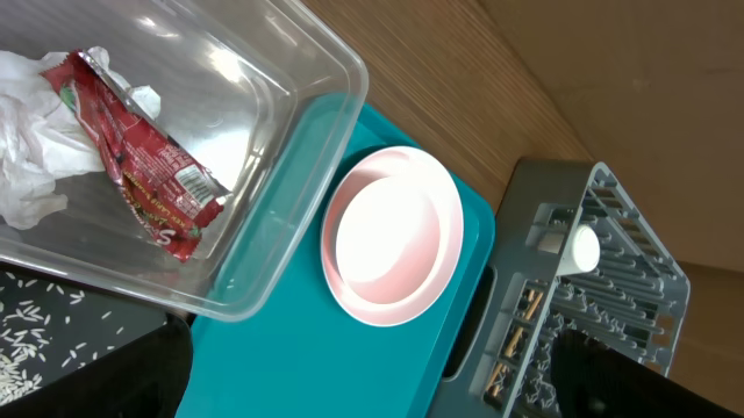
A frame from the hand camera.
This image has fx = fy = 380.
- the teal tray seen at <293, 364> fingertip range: 29 centimetres
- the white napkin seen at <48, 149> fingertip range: 23 centimetres
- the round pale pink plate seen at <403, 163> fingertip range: 31 centimetres
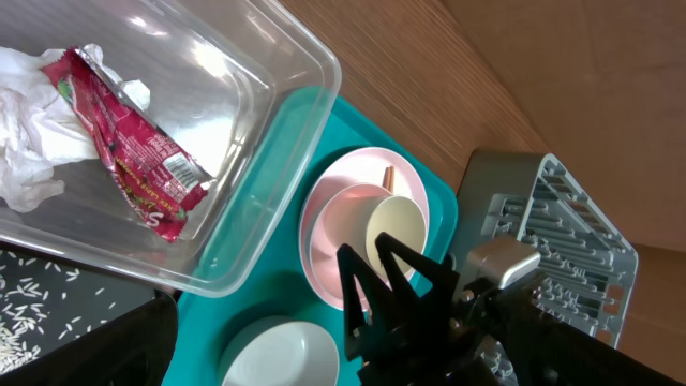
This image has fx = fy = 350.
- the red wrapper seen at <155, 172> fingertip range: 23 centimetres
